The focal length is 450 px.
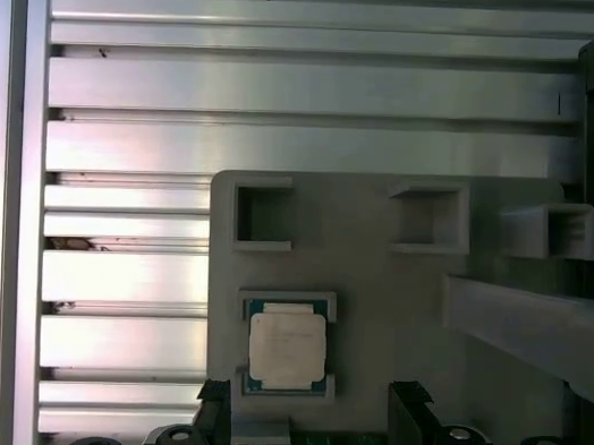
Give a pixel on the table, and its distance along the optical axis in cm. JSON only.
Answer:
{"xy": [263, 83], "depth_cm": 27.6}

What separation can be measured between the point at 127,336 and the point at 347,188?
161 millimetres

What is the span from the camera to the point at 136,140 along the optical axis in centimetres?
27.1

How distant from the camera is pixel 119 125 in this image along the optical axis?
0.27 m

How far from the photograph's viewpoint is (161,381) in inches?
10.61

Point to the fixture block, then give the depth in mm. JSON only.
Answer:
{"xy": [375, 288], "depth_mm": 271}

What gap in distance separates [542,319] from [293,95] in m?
0.18

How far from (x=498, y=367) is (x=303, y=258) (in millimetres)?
137

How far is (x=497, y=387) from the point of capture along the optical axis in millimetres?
274

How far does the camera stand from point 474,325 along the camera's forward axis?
0.777ft

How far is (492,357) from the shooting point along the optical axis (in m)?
0.27

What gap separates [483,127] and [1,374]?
0.33m

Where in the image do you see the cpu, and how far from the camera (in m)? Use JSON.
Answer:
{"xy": [285, 345], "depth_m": 0.252}

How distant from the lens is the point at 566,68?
11.38 inches

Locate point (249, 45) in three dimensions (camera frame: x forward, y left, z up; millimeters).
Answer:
(277, 29, 110)

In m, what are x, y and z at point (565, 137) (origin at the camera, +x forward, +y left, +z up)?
(0.285, -0.169, 0.054)

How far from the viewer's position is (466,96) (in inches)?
11.14
